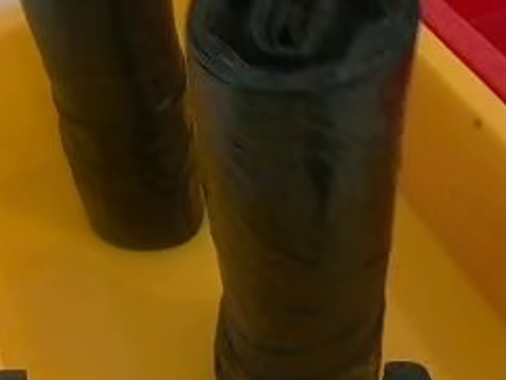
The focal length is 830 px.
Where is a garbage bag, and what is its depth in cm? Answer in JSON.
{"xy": [301, 24], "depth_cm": 14.4}
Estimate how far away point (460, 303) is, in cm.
29.2
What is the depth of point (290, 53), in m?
0.138
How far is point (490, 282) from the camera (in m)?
0.281
